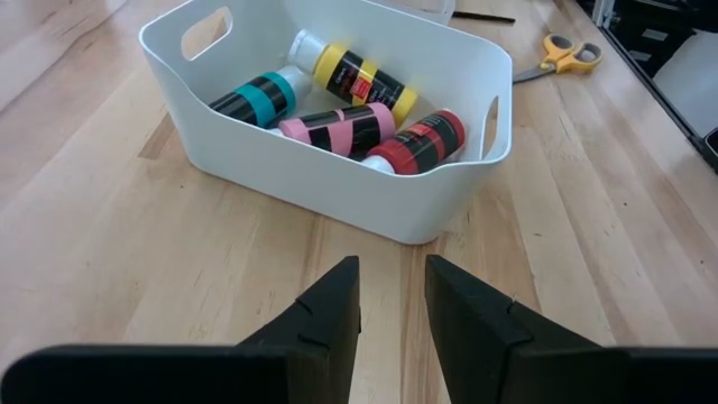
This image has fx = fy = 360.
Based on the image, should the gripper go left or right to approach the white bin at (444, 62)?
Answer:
right
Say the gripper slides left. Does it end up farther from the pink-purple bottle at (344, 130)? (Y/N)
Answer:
N.
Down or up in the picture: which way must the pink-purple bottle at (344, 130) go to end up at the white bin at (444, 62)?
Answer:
up
